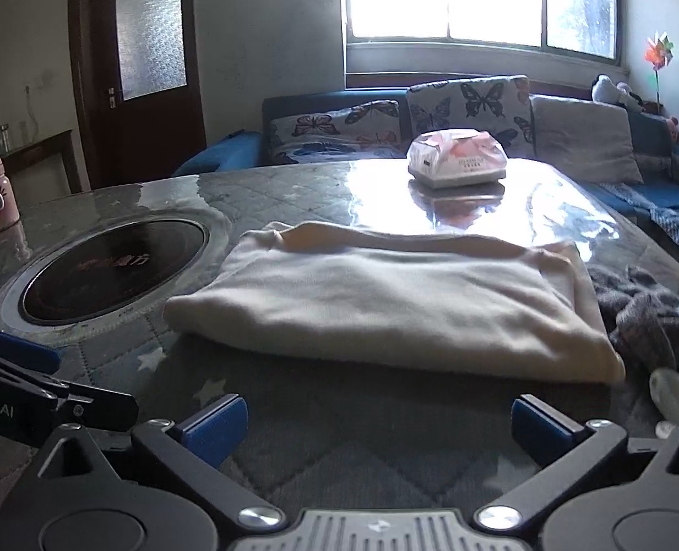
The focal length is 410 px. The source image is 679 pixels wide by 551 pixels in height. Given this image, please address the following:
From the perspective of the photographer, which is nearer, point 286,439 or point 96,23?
point 286,439

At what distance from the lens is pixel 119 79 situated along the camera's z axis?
2.14 meters

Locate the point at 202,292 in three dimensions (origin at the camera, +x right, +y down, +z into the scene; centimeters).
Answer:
(-8.9, 1.0, 25.5)

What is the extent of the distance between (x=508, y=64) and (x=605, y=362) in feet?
8.99

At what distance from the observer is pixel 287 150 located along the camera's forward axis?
1.78 metres

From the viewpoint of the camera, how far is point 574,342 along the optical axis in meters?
0.19

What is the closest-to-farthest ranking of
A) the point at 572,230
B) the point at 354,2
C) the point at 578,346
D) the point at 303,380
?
1. the point at 578,346
2. the point at 303,380
3. the point at 572,230
4. the point at 354,2

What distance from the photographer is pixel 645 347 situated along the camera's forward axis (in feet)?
0.60

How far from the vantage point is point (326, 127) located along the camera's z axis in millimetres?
1801

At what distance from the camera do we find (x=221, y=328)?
0.792 feet

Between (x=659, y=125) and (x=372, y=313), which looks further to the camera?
(x=659, y=125)

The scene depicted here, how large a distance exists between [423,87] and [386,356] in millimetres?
1819

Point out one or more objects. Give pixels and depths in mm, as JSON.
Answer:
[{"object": "folded cream garment", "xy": [396, 304], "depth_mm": 234}]

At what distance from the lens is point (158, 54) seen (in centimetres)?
211.9

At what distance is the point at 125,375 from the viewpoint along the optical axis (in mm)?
235

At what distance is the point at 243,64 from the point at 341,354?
2087 mm

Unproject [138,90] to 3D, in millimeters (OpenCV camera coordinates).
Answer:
(-1315, -1198, 2219)

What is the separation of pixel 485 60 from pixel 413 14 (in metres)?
0.58
